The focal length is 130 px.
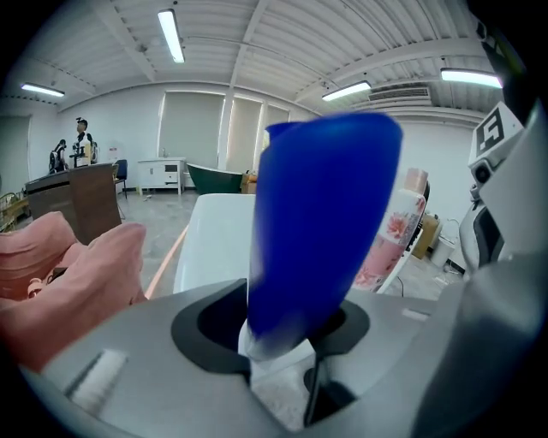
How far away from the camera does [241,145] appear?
341.5cm

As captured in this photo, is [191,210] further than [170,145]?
No

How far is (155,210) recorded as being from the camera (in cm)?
169.3

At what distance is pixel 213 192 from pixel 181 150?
1.533 meters

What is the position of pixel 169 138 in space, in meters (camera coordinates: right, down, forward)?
(-2.674, -2.029, 2.479)

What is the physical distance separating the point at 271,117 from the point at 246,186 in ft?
7.913

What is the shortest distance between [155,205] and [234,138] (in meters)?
2.665

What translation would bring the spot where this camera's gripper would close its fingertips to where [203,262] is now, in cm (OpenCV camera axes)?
(-13.5, 3.0, 10.2)

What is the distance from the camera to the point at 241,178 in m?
3.148

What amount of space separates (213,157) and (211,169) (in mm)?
818

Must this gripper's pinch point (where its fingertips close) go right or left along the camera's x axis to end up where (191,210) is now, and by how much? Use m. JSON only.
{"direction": "left", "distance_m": 1.359}

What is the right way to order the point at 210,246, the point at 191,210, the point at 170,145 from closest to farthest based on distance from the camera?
the point at 210,246 → the point at 191,210 → the point at 170,145

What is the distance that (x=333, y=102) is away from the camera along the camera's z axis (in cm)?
287.8

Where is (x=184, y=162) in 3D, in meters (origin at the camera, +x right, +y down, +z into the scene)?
(-2.304, -1.404, 2.838)

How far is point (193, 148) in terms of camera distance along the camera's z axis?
112.60 inches

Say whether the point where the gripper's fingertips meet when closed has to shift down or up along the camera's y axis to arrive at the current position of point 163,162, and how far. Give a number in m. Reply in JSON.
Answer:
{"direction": "up", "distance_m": 1.248}

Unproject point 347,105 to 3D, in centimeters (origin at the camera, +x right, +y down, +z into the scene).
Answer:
(221.8, -333.2, 282.3)

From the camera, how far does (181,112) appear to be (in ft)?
7.751

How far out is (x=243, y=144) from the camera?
3.424m

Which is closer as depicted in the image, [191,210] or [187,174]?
[191,210]

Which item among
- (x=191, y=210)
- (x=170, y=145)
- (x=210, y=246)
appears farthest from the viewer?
(x=170, y=145)

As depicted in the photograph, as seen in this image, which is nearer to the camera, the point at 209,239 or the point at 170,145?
the point at 209,239

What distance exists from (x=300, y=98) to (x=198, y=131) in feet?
9.691

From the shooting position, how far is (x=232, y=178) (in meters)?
2.919

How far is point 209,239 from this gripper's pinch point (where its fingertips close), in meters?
0.232

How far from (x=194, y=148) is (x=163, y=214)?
2213 millimetres

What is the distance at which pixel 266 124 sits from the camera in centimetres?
344.1
